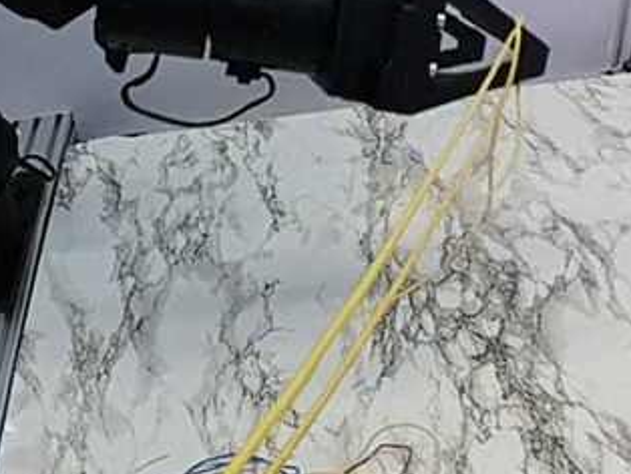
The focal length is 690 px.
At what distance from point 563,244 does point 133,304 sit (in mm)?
386

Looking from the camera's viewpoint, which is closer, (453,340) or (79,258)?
(453,340)

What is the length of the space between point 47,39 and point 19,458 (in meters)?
0.499

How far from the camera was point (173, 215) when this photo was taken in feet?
2.182

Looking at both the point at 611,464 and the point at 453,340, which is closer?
the point at 611,464

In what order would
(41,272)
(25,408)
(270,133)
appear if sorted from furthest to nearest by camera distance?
(270,133), (41,272), (25,408)

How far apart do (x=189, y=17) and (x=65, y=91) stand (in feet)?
1.831

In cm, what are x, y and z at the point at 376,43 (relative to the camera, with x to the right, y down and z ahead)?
(2.9, -8.6, 30.4)

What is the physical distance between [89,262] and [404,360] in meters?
0.303

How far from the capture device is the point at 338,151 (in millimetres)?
724

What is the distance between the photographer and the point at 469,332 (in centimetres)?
54.6

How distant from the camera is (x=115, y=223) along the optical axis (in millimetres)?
660

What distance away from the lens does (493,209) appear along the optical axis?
0.645 meters

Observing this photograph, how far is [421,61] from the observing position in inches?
11.73

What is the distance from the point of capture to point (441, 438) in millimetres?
480

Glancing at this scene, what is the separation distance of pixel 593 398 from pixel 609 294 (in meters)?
0.108

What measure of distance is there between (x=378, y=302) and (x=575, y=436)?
0.196 m

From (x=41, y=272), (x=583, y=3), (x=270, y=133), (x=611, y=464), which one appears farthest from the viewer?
(x=583, y=3)

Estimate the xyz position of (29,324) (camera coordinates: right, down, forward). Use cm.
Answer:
(-24.7, 8.0, 56.9)

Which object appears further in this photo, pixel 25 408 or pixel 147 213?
pixel 147 213

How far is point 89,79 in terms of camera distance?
2.607 ft

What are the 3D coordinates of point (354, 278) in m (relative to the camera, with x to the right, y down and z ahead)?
(0.034, 0.035, 0.595)

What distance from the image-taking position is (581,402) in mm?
490
